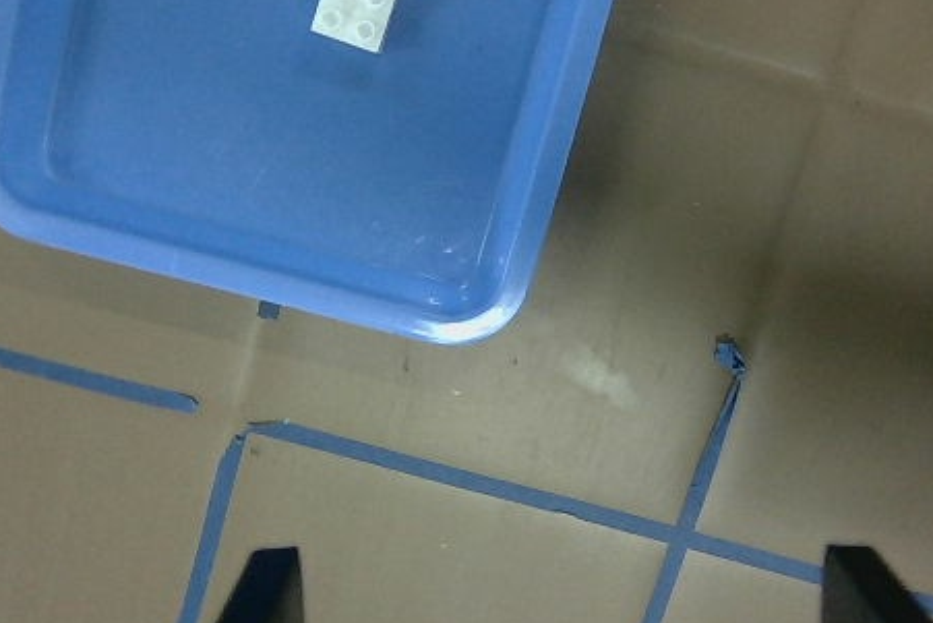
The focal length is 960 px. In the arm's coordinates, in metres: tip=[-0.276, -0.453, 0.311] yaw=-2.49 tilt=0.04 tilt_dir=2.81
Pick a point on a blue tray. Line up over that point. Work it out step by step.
Blue tray: pixel (168, 127)
Where the gripper would land: (510, 255)
Offset right in the picture: about -0.163 m
Offset up in the picture: about 0.062 m
Picture right, in the arm's axes = (cos(yaw), sin(yaw)) = (cos(-2.49), sin(-2.49)) = (-0.795, -0.606)
Picture up, in the arm's axes = (-sin(yaw), cos(yaw)) = (0.606, -0.795)
Move = offset right * picture right + offset up * picture up = -0.163 * (-0.795, -0.606) + 0.062 * (0.606, -0.795) = (0.167, 0.049) m
Goal = tip + move = (-0.276, -0.453) + (0.167, 0.049) = (-0.109, -0.404) m
Length of the move = sqrt(0.167^2 + 0.049^2) = 0.174 m
Lined up already (within 0.02 m)? 0.174 >= 0.02, so no
